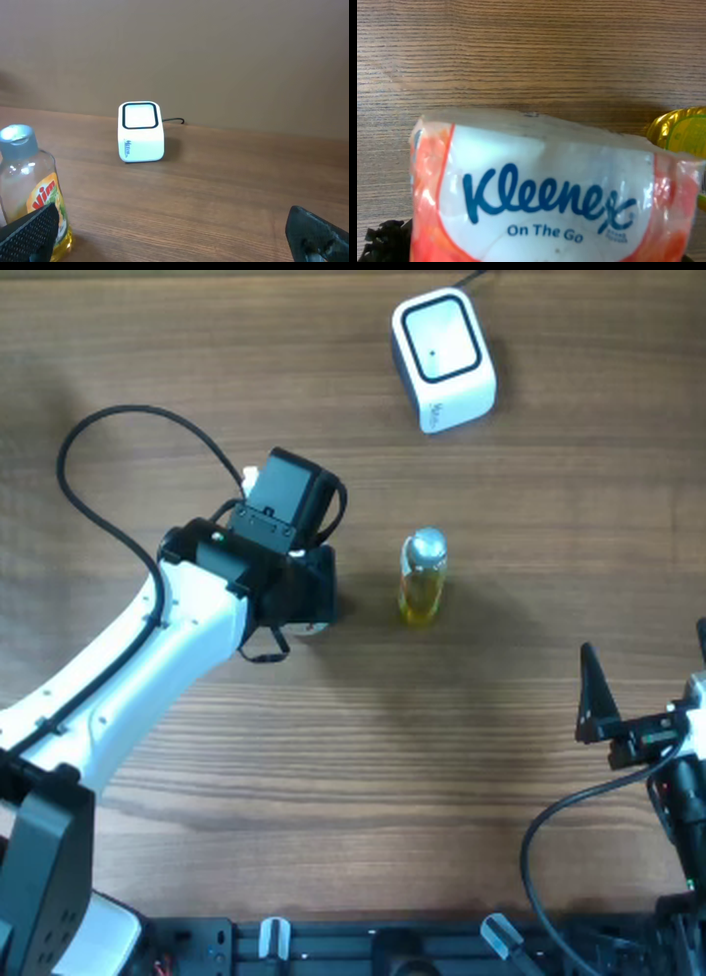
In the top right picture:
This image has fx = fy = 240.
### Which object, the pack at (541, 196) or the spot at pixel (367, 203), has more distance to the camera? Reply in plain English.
Looking at the pack at (541, 196) and the spot at pixel (367, 203), the one further back is the spot at pixel (367, 203).

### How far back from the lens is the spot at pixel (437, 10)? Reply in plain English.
From the viewpoint of this photo, the spot at pixel (437, 10) is 159 millimeters away.

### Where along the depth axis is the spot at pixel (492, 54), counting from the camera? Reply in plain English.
Measured from the camera, the spot at pixel (492, 54) is 165 millimeters away.

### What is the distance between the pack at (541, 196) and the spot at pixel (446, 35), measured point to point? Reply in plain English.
Measured point to point, the pack at (541, 196) and the spot at pixel (446, 35) are 145 millimeters apart.

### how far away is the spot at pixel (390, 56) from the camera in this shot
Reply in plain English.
The depth of the spot at pixel (390, 56) is 158 millimeters.

